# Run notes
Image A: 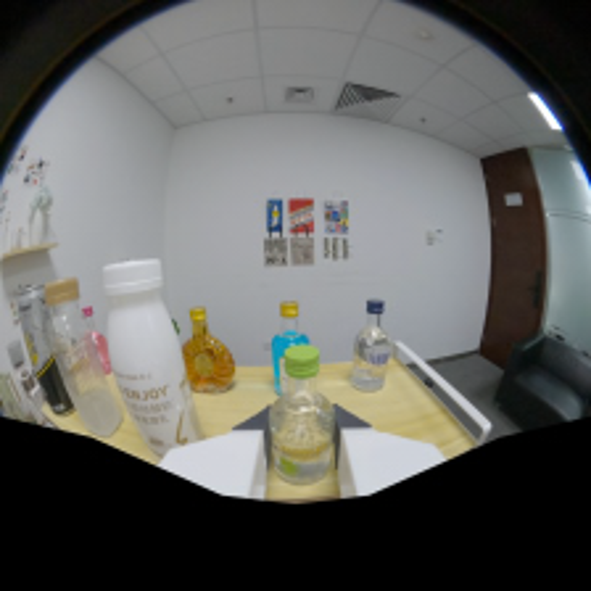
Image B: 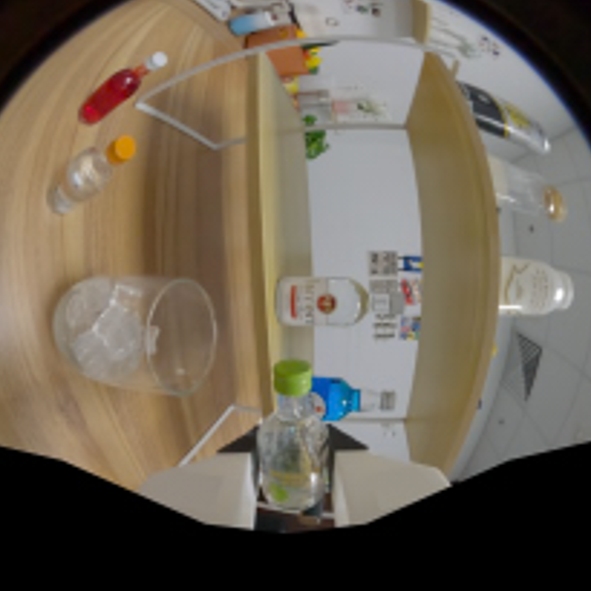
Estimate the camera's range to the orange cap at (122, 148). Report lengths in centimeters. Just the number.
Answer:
10.1
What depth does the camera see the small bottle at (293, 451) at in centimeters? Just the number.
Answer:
9.6
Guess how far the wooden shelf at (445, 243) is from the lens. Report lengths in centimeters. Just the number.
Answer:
22.4
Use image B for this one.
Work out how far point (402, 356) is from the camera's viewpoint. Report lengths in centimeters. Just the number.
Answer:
195.0
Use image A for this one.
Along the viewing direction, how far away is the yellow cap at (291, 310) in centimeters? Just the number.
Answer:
21.8
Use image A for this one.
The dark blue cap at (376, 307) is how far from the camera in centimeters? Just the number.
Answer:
22.1
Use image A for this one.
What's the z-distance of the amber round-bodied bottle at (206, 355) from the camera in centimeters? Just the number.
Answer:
22.0
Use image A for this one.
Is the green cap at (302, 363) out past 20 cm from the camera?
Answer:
No
